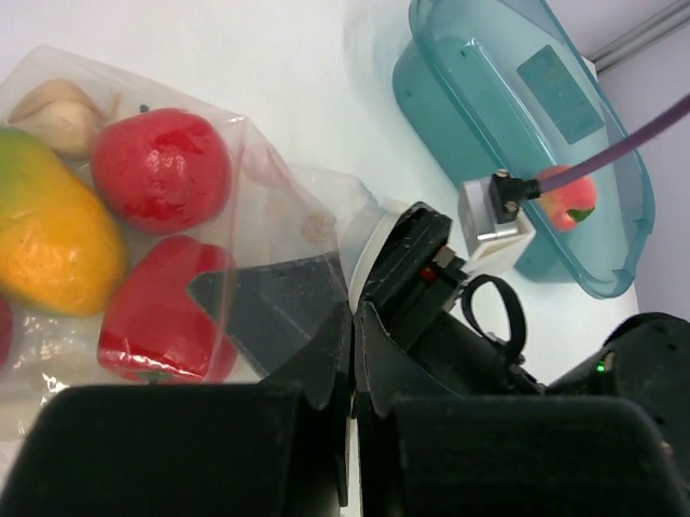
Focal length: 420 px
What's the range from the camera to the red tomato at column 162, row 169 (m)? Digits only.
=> 0.221
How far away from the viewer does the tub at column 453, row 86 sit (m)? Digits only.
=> 0.362
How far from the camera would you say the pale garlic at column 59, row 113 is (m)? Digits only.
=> 0.224
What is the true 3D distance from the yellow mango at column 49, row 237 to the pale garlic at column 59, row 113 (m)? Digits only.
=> 0.079
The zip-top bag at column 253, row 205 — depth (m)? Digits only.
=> 0.300
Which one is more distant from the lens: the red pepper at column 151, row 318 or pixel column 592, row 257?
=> pixel column 592, row 257
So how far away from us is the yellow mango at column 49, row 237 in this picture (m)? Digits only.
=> 0.190
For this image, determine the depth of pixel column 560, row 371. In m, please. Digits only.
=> 0.476
